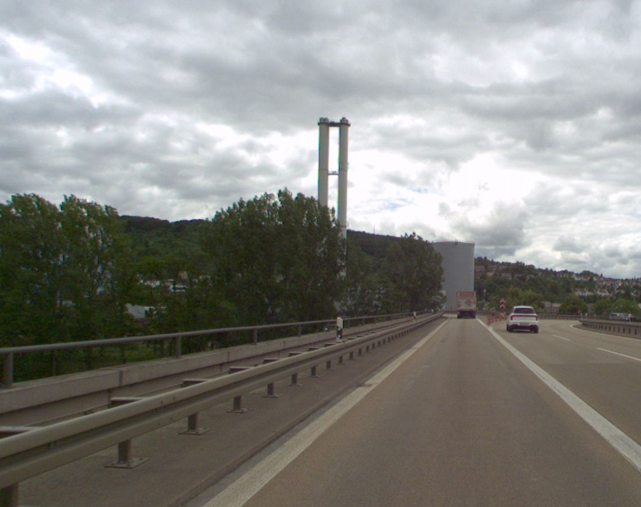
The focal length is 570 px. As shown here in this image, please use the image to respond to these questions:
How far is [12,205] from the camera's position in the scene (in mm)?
80150

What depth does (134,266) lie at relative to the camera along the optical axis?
8374 centimetres

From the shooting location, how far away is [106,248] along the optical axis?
8515 centimetres

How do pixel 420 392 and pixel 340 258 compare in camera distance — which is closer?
pixel 420 392

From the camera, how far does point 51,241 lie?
86953 millimetres

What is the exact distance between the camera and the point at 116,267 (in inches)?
3462

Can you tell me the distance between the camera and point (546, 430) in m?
6.54

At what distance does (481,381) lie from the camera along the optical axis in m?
11.2

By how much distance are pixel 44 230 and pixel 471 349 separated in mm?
71865

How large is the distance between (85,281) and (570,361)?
74.7 m

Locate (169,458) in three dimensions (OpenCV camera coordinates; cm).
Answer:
(-136, 193, 576)

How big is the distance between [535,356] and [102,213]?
3143 inches

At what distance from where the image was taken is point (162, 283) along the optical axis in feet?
276

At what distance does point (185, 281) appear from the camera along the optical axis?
79.5m

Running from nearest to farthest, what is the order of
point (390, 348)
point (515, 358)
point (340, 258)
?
point (515, 358), point (390, 348), point (340, 258)

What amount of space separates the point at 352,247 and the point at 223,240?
16539mm

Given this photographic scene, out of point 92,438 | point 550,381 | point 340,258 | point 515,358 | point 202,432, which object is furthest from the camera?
point 340,258

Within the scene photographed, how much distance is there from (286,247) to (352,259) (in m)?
8.48

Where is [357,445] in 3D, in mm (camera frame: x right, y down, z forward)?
(450, 2143, 6390)

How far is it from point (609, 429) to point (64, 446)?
18.6ft

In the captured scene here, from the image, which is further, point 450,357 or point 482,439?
point 450,357

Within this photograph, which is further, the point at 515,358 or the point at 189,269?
the point at 189,269

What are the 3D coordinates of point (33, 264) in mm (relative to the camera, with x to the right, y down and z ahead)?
(-33492, 1850, 80863)
